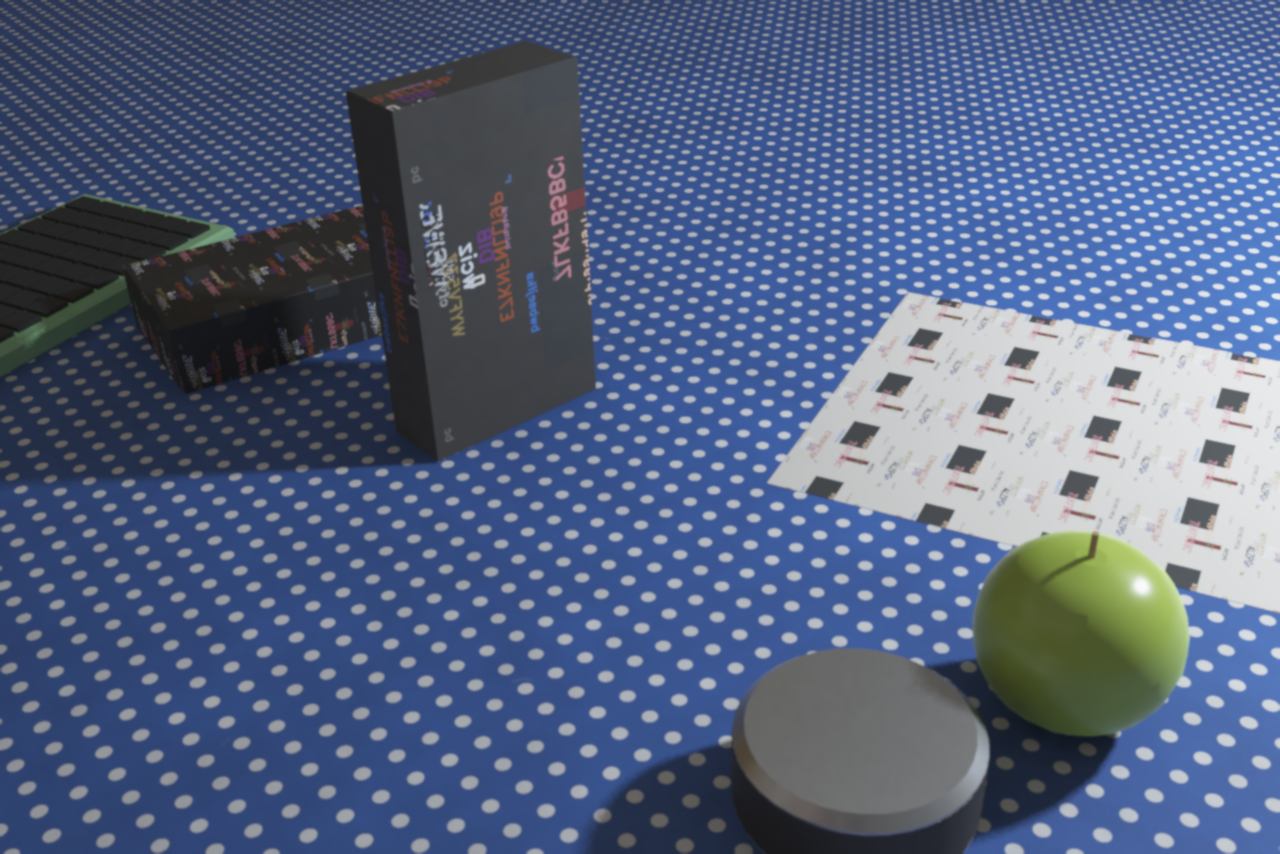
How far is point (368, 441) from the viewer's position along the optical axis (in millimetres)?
691

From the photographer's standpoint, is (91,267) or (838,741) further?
(91,267)

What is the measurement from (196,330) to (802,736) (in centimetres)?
41.0

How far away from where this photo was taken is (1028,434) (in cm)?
67.7

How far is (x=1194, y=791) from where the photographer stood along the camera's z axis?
1.591 feet

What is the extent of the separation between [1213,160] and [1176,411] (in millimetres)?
342

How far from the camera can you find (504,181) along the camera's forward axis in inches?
24.90

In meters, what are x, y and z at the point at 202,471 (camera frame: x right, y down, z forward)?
(-0.210, 0.021, 0.673)

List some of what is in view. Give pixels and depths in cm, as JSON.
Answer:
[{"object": "can", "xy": [857, 758], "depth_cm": 45.6}]

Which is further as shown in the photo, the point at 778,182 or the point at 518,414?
the point at 778,182

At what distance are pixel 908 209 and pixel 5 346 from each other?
21.40 inches

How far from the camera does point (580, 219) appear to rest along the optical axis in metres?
0.672

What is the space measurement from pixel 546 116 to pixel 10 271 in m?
0.386

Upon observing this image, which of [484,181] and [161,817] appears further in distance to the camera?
[484,181]

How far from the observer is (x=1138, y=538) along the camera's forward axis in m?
0.605

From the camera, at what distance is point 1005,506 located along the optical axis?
62.8cm

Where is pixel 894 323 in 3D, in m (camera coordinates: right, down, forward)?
(0.140, -0.057, 0.775)

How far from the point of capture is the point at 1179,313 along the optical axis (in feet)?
2.542
